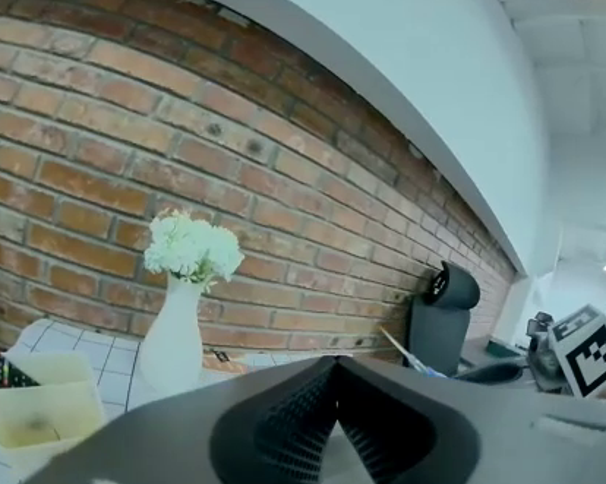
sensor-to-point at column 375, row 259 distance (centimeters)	63.7
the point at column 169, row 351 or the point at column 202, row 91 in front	point at column 169, row 351
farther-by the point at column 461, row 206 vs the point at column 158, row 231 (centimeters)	55.0
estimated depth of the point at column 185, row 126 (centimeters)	36.8
